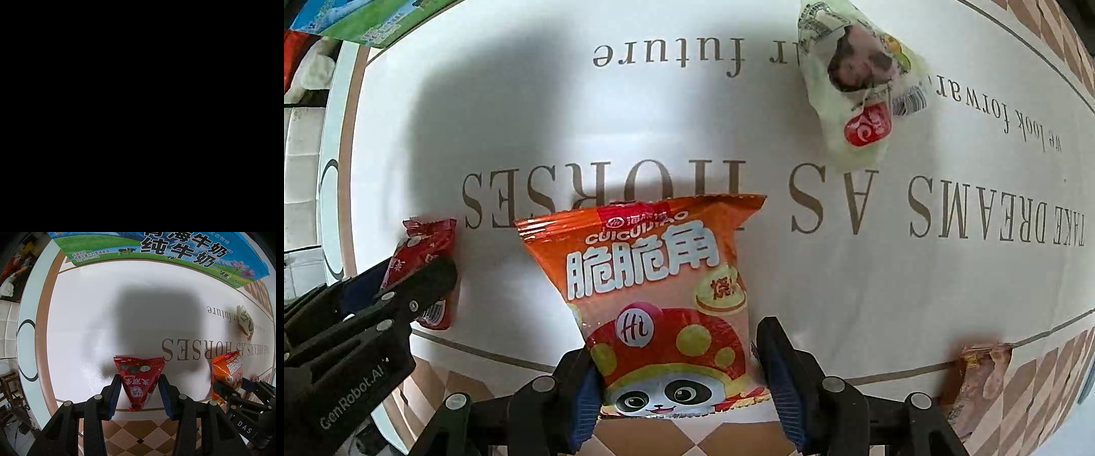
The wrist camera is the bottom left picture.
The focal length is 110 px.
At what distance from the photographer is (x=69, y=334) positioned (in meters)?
0.110

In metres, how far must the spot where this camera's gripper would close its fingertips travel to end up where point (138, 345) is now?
0.040

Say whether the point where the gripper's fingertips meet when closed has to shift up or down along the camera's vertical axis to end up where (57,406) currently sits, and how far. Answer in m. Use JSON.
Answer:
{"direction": "down", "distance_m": 0.060}

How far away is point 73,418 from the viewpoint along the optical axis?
0.051 meters

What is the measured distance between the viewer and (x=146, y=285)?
11.1 centimetres

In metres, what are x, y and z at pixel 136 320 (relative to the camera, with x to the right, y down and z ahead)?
(-0.002, -0.032, 0.115)

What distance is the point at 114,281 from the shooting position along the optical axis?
0.353 ft

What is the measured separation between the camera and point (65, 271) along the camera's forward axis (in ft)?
0.319

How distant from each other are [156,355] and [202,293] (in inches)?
4.37

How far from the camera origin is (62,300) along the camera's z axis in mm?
102

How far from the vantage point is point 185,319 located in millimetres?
119

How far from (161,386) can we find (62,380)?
0.129 meters

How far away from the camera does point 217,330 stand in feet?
0.406

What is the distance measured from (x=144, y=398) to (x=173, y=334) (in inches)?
3.09

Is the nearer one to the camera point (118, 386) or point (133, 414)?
point (118, 386)

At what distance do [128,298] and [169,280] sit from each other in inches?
2.37

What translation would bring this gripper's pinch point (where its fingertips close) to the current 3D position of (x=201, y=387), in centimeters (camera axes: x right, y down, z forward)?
(9.4, 2.3, 0.0)

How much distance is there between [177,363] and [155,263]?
0.139 metres

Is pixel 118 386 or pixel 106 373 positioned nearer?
pixel 118 386

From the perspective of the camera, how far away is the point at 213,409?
0.052 metres

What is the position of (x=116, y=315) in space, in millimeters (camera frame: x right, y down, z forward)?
(-25, -36, 112)

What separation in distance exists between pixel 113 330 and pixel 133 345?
2.9 centimetres

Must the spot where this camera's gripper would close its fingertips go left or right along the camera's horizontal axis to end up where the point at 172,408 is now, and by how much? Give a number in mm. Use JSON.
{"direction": "right", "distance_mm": 25}

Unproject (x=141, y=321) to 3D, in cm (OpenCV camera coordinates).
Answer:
(0.3, -3.0, 11.6)
